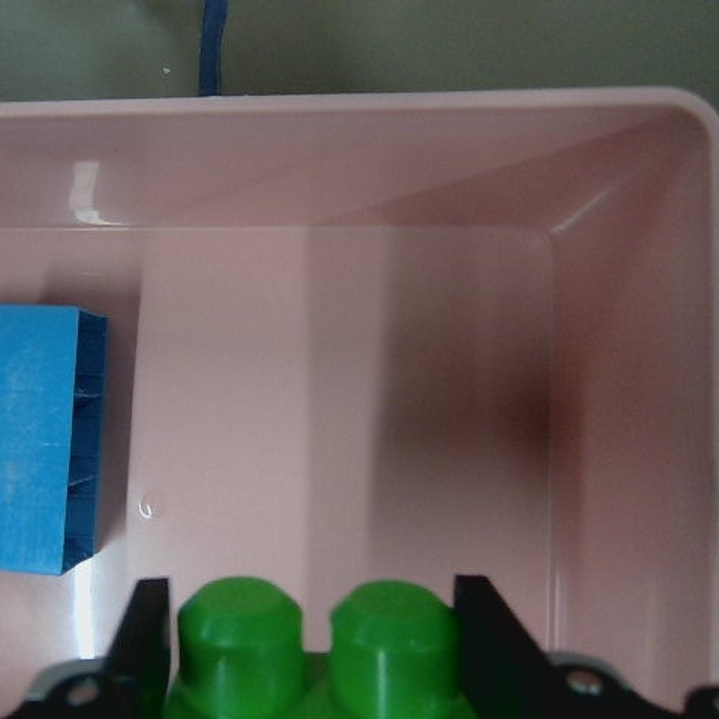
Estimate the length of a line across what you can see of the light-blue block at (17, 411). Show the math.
Real span ≈ 9.4 cm
Opposite edges: (9, 570), (23, 305)
Span in pixels = sqrt((23 - 9)^2 + (570 - 305)^2) = 265 px
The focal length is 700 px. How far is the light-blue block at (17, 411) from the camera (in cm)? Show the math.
Depth = focal length * real span / span in pixels = 700 * 9.4 / 265 = 24.8 cm
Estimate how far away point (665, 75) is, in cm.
26.1
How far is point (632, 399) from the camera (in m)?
0.199
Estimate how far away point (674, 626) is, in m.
0.175
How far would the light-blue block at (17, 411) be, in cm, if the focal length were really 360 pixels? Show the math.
Depth = focal length * real span / span in pixels = 360 * 9.4 / 265 = 12.8 cm
